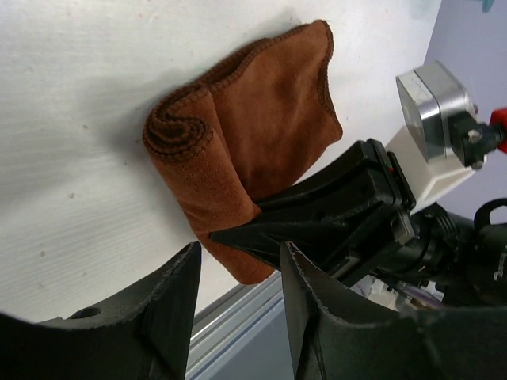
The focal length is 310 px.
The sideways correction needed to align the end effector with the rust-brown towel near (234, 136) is one centimetre left.
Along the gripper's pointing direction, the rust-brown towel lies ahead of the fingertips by eleven centimetres.
